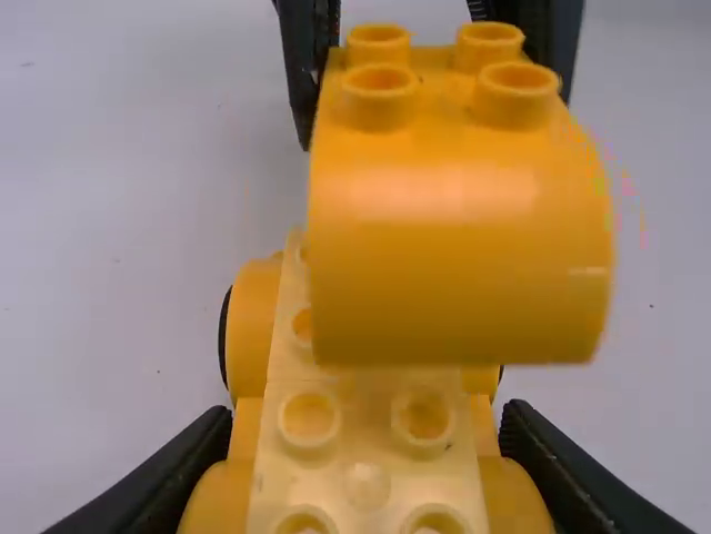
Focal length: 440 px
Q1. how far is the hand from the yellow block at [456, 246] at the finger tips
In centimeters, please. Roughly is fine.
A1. 6

